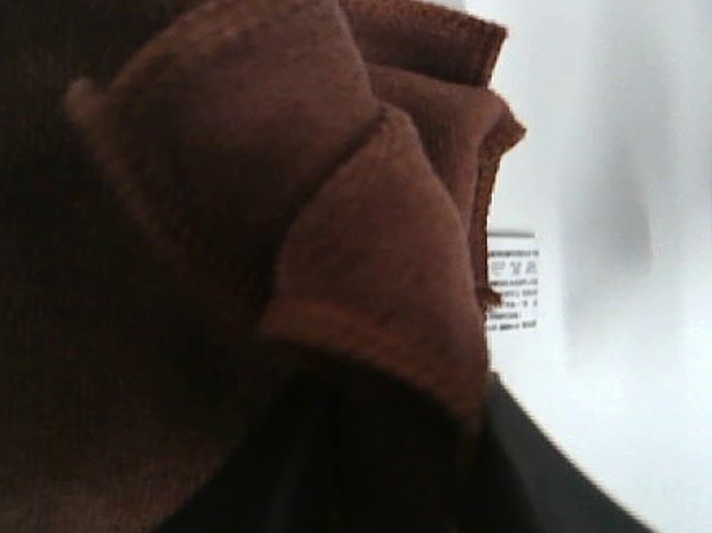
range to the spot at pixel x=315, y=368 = 109 mm
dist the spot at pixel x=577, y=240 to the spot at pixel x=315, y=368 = 127 mm
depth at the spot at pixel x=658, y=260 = 236 mm
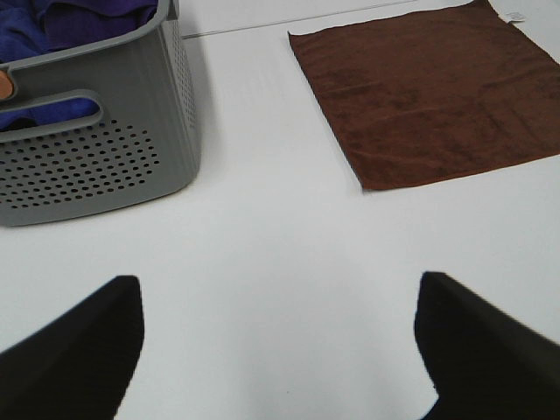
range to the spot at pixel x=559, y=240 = 415 mm
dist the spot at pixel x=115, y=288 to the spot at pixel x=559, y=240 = 436 mm
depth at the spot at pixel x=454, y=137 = 509 mm
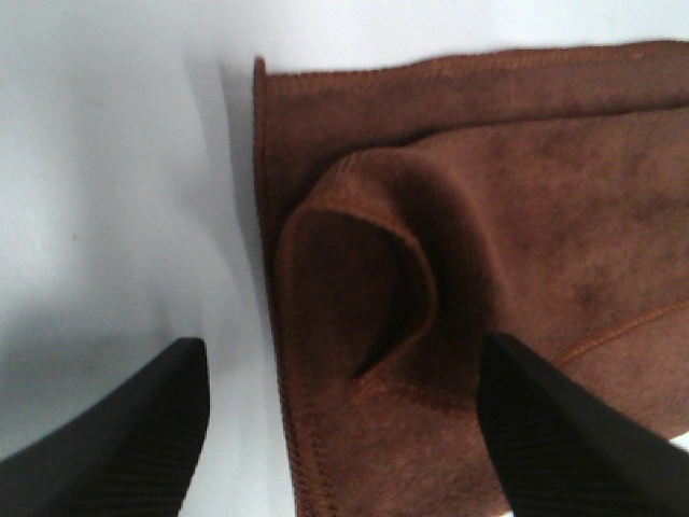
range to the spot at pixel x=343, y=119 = 143 mm
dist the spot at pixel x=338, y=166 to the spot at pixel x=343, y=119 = 15 mm
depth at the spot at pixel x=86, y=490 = 66 mm
